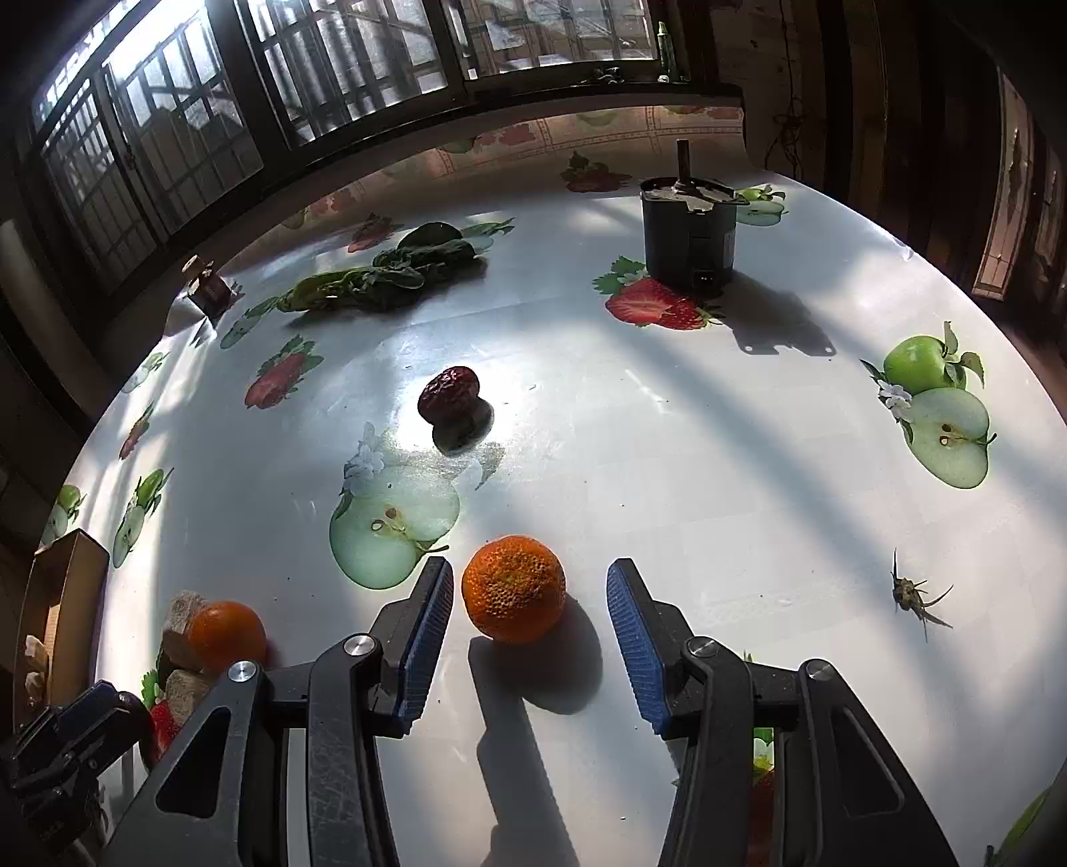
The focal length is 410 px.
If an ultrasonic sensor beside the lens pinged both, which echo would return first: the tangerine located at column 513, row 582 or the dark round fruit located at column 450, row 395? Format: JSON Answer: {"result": "the tangerine"}
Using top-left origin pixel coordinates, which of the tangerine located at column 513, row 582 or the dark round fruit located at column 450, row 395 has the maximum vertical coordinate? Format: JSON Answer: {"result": "the tangerine"}
